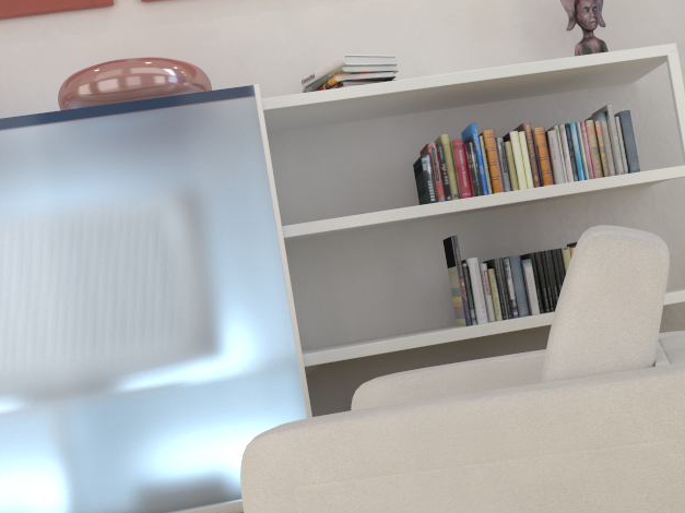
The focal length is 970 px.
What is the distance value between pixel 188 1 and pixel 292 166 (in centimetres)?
78

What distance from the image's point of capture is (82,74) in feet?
11.0

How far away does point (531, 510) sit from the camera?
5.49 feet

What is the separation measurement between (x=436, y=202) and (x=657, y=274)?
1831 millimetres

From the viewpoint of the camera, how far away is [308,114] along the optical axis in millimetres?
3680

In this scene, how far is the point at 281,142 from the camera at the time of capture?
13.0 ft

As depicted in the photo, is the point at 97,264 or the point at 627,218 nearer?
the point at 97,264

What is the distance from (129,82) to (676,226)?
7.54ft

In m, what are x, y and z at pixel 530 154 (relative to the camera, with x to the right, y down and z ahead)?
(0.71, -0.39, 3.63)

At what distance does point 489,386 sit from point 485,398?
780 mm

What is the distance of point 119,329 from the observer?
3192 millimetres

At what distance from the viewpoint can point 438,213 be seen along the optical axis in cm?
351

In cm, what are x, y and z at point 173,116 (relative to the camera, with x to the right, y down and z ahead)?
(-56, -46, 325)

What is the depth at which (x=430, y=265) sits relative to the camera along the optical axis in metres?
3.96

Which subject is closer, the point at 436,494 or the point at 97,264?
the point at 436,494

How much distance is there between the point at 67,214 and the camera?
3203mm

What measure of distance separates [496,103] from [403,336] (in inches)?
44.2

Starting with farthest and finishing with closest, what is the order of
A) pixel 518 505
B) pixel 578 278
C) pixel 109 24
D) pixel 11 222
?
pixel 109 24 > pixel 11 222 > pixel 578 278 > pixel 518 505

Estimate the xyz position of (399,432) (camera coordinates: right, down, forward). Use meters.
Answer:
(0.10, 0.32, 1.74)

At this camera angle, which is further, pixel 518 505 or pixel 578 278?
pixel 578 278

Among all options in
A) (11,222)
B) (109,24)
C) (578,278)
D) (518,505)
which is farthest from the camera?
(109,24)

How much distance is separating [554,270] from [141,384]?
1.55 meters

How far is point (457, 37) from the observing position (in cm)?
403
